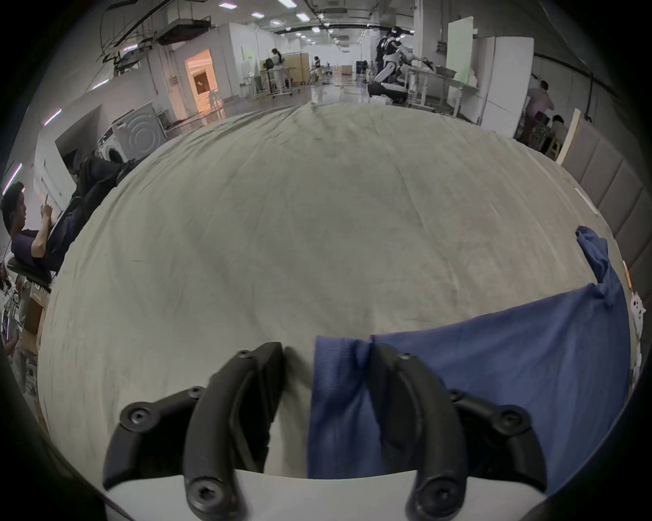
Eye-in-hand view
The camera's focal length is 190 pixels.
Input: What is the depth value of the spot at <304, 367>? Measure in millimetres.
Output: 102 mm
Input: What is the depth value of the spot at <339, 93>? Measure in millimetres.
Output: 3175 mm
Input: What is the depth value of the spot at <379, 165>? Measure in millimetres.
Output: 217 mm
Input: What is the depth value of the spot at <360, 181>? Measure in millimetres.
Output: 197 mm
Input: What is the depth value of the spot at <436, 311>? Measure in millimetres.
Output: 112 mm
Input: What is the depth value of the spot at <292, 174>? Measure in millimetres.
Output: 213 mm
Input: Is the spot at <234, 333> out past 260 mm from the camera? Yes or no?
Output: no
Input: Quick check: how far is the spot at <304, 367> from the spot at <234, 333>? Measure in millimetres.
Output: 50 mm
